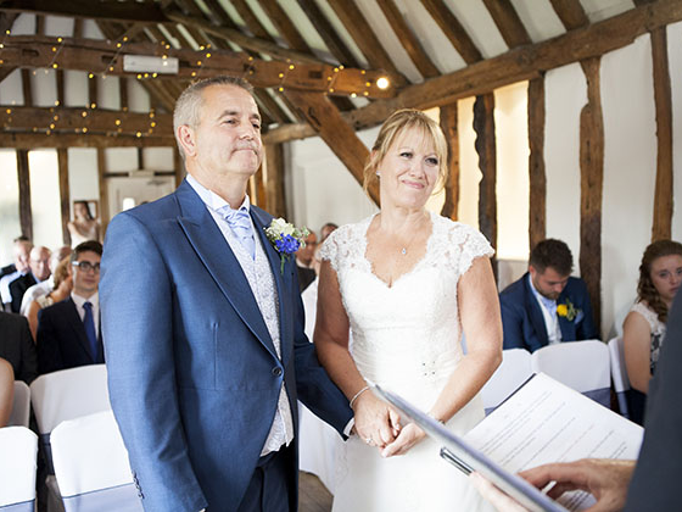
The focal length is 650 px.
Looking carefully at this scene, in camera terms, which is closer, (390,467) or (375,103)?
(390,467)

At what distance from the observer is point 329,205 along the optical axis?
10.3 metres

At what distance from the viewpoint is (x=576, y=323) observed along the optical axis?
4.67m

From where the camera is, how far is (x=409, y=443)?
1862 millimetres

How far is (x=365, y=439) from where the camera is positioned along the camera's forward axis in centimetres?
191

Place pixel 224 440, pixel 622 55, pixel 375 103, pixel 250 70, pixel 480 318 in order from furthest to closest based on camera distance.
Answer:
1. pixel 375 103
2. pixel 250 70
3. pixel 622 55
4. pixel 480 318
5. pixel 224 440

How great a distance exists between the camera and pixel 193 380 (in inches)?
62.0

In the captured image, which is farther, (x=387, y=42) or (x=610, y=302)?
(x=387, y=42)

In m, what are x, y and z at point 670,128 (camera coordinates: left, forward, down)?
(-2.34, 4.66, -0.91)

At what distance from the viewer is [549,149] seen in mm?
5888

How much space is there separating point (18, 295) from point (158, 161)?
8.29 metres

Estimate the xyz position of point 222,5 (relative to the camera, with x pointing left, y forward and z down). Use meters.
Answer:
(1.72, 9.37, -3.62)

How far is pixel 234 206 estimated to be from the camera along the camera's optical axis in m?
1.78

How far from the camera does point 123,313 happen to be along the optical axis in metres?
1.47

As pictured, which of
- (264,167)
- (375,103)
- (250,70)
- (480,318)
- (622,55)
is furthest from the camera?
(264,167)

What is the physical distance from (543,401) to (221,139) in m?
1.01

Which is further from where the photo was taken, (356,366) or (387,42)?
(387,42)

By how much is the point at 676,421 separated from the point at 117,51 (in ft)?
21.6

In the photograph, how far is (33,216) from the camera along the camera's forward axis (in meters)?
13.1

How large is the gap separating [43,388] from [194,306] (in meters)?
1.96

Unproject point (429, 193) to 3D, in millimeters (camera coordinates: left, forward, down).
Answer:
(-287, 2114, -204)

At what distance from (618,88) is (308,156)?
6471 mm

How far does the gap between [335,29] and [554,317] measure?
4961 mm
